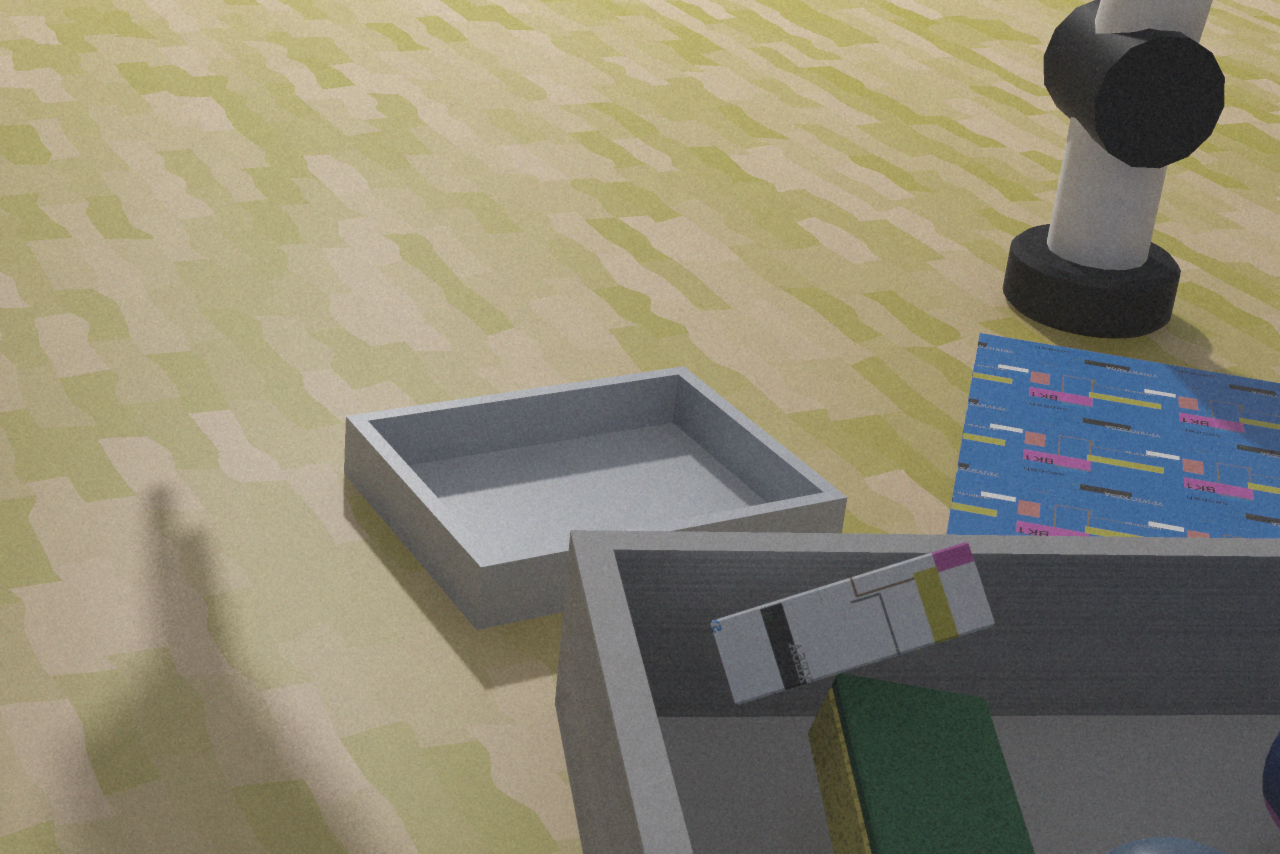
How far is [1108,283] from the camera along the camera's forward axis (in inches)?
44.73

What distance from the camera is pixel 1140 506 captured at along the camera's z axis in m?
0.92

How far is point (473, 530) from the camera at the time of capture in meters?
0.88

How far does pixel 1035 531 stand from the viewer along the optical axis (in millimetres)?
893

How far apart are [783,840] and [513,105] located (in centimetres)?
83.1

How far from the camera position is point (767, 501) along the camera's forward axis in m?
0.93

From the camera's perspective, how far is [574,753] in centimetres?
71.8

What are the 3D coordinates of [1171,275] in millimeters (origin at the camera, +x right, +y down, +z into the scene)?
(301, -86, 1156)

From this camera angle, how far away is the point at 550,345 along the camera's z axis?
107.1cm

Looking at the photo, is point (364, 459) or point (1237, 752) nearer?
point (1237, 752)

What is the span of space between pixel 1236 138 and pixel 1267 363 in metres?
0.44

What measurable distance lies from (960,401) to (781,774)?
0.36 m

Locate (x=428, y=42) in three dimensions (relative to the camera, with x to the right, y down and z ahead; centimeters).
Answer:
(-16.1, -29.3, 155.9)

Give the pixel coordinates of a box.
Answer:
(852, 623)

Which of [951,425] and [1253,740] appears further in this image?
[951,425]

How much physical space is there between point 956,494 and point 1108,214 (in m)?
0.29

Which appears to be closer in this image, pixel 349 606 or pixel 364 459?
pixel 349 606

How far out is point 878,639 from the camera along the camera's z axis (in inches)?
25.38
